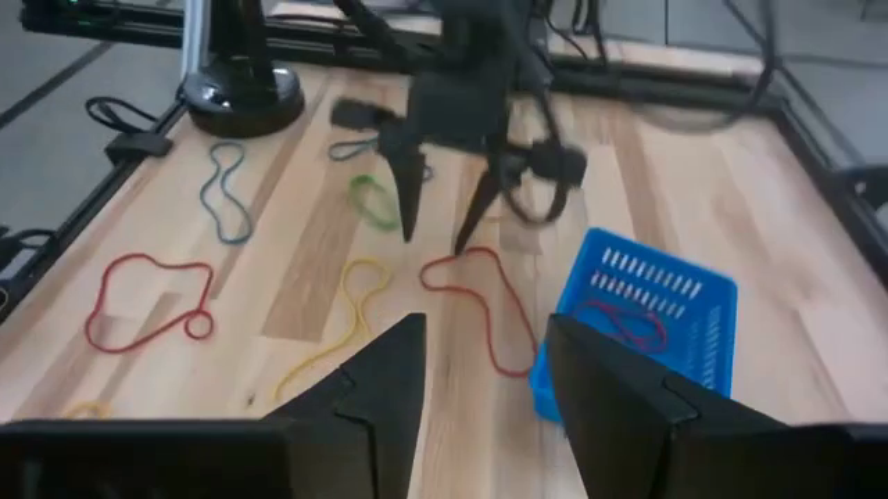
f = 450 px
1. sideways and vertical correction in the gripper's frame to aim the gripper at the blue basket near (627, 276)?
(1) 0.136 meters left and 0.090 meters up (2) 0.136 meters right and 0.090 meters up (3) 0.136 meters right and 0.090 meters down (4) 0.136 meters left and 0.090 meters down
3
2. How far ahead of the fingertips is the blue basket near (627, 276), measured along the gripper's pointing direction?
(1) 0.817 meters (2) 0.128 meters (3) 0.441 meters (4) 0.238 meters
4
